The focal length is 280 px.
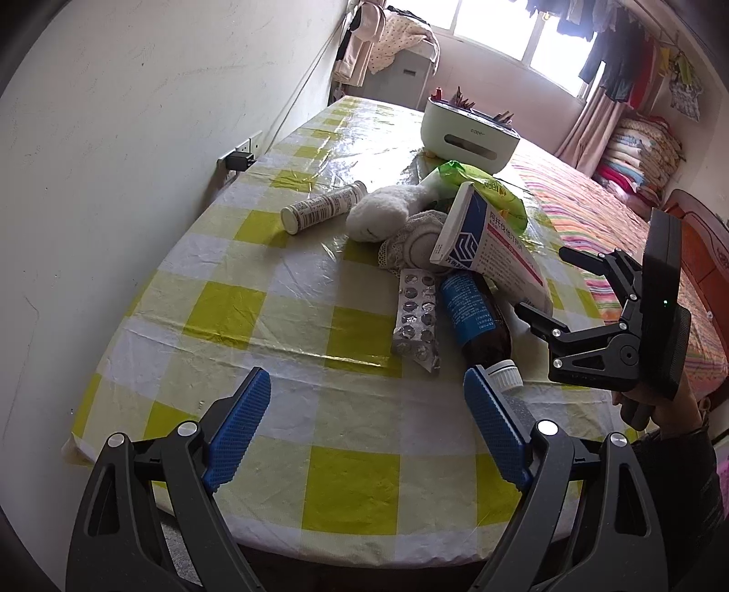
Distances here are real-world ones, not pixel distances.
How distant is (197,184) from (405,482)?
26.39 inches

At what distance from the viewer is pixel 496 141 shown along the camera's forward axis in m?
0.445

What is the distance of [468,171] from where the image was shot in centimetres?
27.2

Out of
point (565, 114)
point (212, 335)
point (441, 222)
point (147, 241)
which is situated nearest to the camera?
point (212, 335)

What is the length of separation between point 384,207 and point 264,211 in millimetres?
145

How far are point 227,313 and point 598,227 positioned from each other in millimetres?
865

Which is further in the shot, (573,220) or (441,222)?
(573,220)

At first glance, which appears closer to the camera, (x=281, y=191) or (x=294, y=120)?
(x=281, y=191)

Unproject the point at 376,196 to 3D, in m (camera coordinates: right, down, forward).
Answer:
(0.009, -0.097, 0.251)

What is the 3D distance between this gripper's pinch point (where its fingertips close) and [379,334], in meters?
0.090

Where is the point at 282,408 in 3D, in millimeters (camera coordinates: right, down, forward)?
(-54, 71, 166)

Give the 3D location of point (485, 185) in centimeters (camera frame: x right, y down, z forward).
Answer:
(12.7, -12.2, 26.4)

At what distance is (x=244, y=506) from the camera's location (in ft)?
0.391

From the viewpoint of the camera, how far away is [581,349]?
163mm

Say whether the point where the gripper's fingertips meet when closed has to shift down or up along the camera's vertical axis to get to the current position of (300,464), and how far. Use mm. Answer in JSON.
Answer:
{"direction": "down", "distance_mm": 66}

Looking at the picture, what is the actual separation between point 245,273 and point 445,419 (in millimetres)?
202

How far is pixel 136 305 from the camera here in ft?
0.595

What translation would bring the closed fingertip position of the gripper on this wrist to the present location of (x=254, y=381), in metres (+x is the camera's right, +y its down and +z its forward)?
(-0.043, -0.003, -0.030)

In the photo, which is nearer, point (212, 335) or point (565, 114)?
point (212, 335)

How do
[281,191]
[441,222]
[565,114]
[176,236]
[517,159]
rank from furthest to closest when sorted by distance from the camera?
[565,114] > [517,159] > [176,236] > [281,191] > [441,222]

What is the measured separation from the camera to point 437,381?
0.202 metres

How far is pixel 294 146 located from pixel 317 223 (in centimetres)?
24.9

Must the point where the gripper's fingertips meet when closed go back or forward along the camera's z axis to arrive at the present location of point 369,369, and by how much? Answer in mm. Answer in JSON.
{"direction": "forward", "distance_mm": 68}

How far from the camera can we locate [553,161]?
3.322ft

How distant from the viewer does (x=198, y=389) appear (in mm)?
158

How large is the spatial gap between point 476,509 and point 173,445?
18.4 cm

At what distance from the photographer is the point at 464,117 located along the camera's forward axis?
1.397 ft
